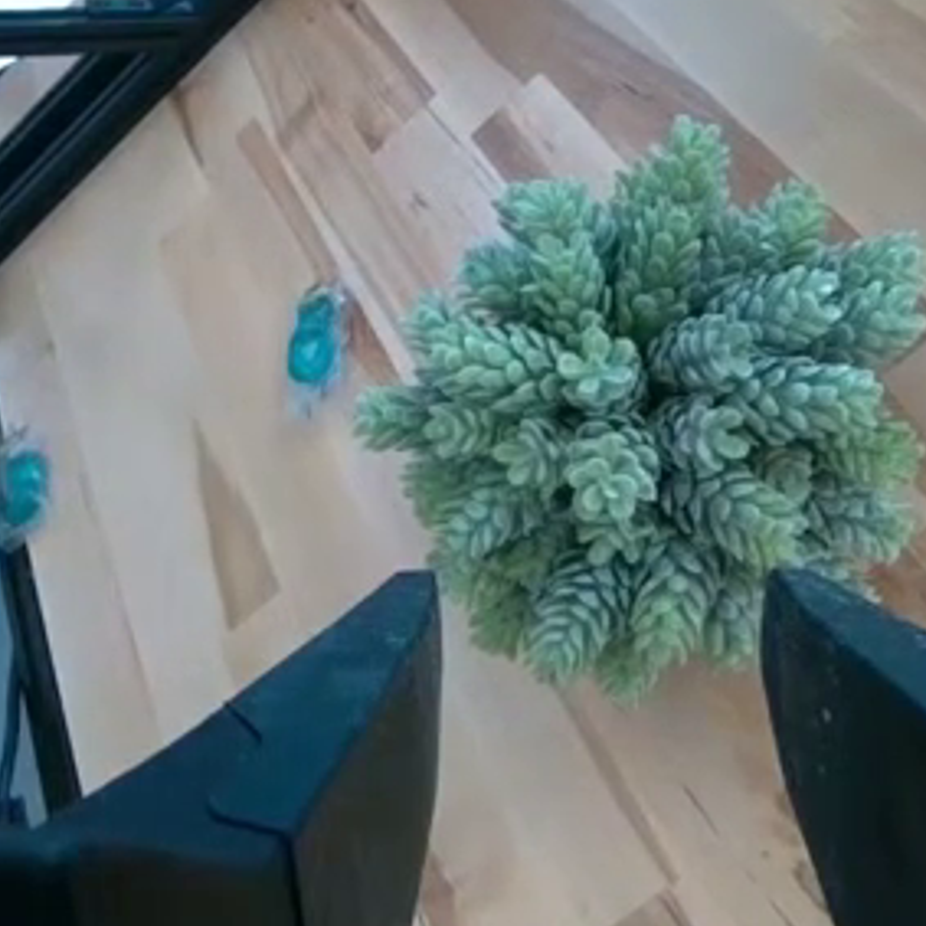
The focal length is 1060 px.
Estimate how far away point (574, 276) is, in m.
0.260
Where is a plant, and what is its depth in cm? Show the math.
Position in the image: (662, 449)
Opposite edges: (434, 534), (923, 262)
Apparent size = sqrt((923 - 434)**2 + (534 - 262)**2) = 560 px
Actual size ~ 13.9 cm
Depth = focal length * actual size / apparent size = 1060 * 13.9 / 560 = 26.3 cm
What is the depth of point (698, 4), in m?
0.456
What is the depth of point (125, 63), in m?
0.660
